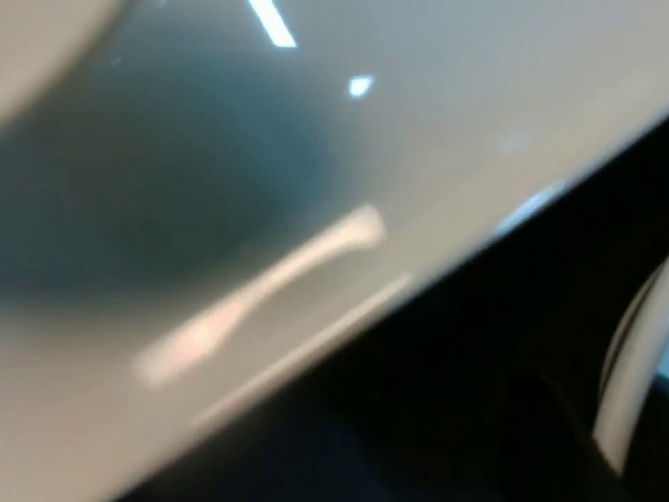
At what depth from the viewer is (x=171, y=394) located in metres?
0.102

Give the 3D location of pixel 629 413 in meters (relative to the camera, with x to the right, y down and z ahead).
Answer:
(0.046, 0.025, 0.097)

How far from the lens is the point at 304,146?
0.100m

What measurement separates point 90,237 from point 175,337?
0.020m

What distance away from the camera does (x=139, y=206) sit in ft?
0.316

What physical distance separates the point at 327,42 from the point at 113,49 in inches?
1.22

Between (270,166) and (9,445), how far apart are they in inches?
2.27

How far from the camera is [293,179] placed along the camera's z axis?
0.332 feet

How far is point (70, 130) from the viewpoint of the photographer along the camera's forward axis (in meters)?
0.092

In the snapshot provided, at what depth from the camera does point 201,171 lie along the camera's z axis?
9.7 centimetres

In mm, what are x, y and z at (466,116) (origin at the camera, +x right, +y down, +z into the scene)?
(22, -23, 107)

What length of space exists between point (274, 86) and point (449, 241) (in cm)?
4.0

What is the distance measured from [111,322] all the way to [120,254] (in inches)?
0.42

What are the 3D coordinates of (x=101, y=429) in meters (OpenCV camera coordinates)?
(-0.036, 0.028, 0.099)

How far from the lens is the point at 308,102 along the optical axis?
99mm

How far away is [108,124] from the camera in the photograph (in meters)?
0.093

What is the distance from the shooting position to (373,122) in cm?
10.2

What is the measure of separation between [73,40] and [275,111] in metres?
0.029
